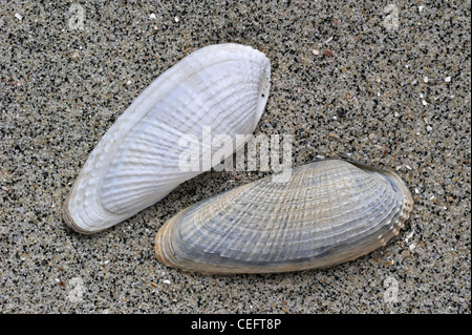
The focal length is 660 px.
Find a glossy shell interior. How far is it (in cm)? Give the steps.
Pixel: (162, 129)
Endpoints: (67, 224), (258, 51)
Apparent size = √((258 − 67)² + (224 − 51)²) = 258 px
Physical size ≈ 5.1 cm
Depth = focal length × physical size ÷ apparent size = 660 × 5.1 ÷ 258 = 13.0 cm
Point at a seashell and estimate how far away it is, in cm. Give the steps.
Pixel: (290, 221)
Endpoints: (155, 248), (411, 197)
Apparent size = √((411 − 155)² + (248 − 197)²) = 261 px
Physical size ≈ 5.2 cm
Depth = focal length × physical size ÷ apparent size = 660 × 5.2 ÷ 261 = 13.1 cm
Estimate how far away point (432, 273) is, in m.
0.137
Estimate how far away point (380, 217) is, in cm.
13.2
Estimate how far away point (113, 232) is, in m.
0.136
